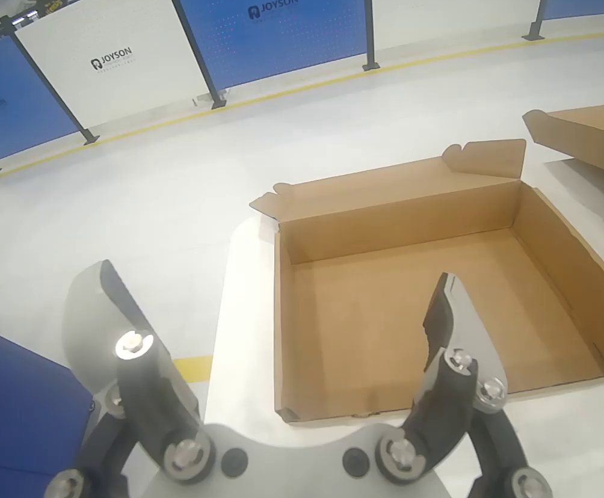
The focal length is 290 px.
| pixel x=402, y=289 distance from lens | 0.36 m |
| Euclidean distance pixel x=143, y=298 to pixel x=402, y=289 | 1.51 m |
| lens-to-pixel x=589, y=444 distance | 0.22 m |
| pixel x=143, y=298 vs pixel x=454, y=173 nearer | Pixel x=454, y=173 |
